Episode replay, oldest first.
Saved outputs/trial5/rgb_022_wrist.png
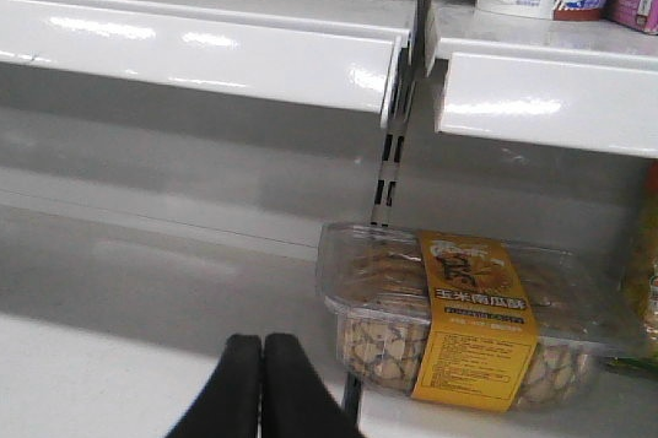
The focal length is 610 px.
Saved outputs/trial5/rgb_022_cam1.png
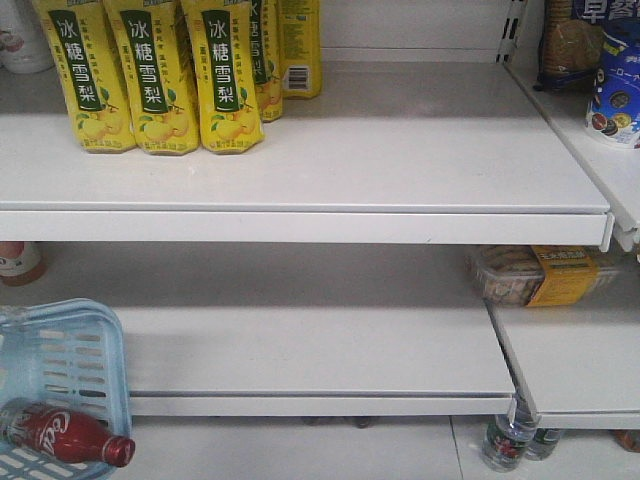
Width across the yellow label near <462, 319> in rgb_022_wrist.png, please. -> The yellow label near <462, 319> in rgb_022_wrist.png: about 0.075 m.
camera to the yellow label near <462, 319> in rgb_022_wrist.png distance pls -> Approximately 0.437 m.
